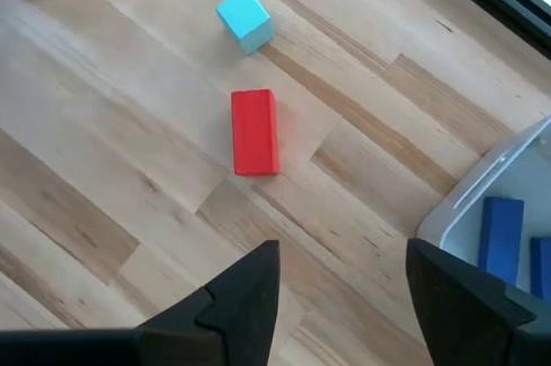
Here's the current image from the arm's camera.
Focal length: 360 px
Which is horizontally closer to the image's left edge, the teal block at 243,13 or the purple-blue block at 503,211?

The teal block

If the teal block at 243,13 shifted slightly right in the frame, would the horizontal distance between the teal block at 243,13 and the purple-blue block at 503,211 shrink?

Yes

Quick one, camera's view: which side of the red block at 253,102 is farther from the gripper, left or right?

Left

